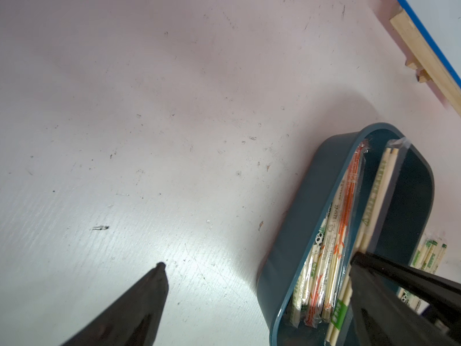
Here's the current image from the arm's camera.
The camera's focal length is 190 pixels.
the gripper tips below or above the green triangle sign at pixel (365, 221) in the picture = below
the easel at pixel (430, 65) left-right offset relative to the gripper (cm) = right: 22.5
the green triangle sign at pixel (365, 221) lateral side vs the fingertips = right
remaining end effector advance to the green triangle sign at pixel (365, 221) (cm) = 8.9
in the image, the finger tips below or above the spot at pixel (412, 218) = below
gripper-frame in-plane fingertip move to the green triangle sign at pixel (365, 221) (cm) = right: 11.0, down: 4.2
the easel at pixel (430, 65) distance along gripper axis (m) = 0.216
